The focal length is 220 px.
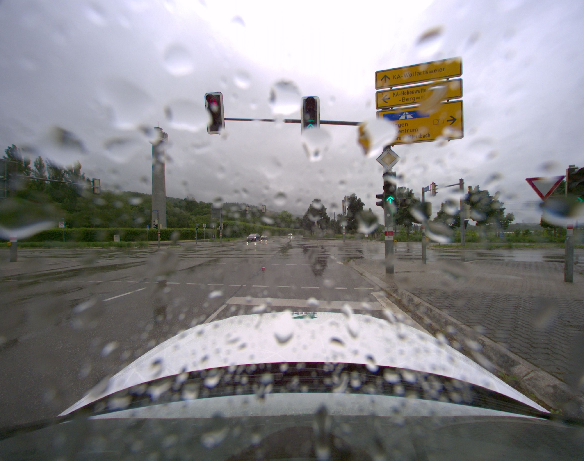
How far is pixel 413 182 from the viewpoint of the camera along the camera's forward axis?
747 cm

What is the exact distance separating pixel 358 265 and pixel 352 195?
38.3m

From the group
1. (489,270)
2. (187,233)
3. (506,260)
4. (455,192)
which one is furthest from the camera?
(187,233)

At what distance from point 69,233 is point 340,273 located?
175 ft

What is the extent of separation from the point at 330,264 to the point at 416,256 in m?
6.26

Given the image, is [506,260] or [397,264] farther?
[506,260]

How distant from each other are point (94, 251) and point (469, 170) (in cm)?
3583

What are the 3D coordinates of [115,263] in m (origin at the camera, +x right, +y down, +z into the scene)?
(-9.63, 1.82, 11.66)

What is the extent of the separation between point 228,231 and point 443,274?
1827 inches

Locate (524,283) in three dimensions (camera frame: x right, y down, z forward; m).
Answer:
(6.32, 1.49, 6.05)

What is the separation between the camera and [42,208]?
76.4 metres

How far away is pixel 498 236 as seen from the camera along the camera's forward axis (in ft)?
126

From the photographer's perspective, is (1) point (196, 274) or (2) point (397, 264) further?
(2) point (397, 264)

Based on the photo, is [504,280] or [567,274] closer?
[504,280]

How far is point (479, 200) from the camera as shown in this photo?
34.3 meters

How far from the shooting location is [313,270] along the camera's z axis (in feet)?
27.4

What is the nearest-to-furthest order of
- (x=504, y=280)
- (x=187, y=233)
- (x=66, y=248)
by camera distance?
(x=504, y=280) < (x=66, y=248) < (x=187, y=233)

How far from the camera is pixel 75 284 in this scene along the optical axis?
21.8 ft

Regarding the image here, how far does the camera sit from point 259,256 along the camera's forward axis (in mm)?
13705

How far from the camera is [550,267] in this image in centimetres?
825

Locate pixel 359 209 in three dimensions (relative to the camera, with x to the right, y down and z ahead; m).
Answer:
(12.84, -3.95, 44.50)

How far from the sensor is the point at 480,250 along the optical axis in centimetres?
1594

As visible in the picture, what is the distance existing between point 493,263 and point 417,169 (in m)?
5.97
